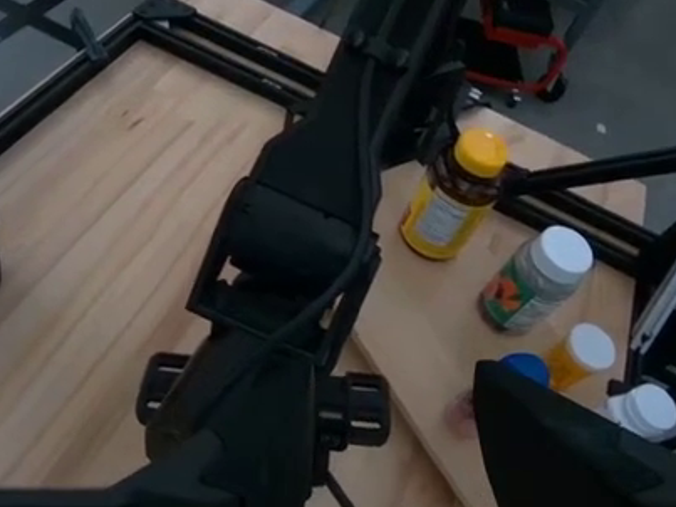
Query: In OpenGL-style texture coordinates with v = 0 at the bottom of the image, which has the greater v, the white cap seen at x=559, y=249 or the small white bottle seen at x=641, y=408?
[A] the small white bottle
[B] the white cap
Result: [B] the white cap
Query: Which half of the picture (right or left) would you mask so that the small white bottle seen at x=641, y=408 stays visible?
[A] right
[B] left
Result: [B] left
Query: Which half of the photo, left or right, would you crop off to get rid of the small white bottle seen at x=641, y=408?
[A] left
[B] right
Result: [B] right
